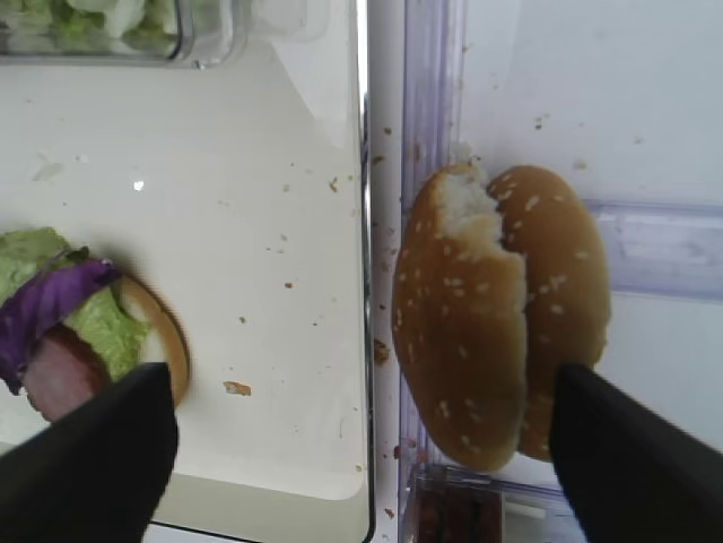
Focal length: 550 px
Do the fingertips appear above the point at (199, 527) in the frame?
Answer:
Yes
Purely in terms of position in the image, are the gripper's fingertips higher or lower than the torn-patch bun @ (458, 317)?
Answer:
Lower
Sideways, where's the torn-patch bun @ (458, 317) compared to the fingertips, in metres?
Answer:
Right: 0.021 metres
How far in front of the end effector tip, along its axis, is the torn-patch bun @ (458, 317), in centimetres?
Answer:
About 1.1 centimetres
